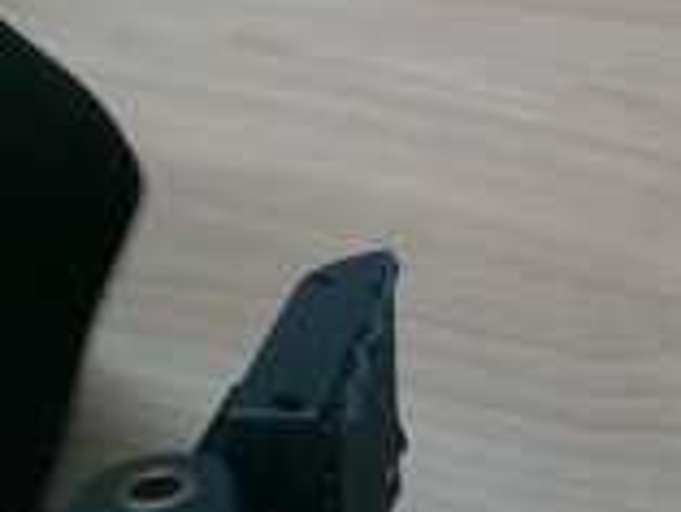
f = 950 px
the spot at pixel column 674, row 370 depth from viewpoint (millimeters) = 196
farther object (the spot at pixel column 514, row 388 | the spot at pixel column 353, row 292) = spot at pixel column 514, row 388
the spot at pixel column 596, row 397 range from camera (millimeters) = 195
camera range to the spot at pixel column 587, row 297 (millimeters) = 214
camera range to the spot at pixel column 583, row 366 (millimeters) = 201
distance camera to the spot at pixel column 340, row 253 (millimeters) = 236
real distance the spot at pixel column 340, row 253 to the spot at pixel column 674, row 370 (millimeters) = 86
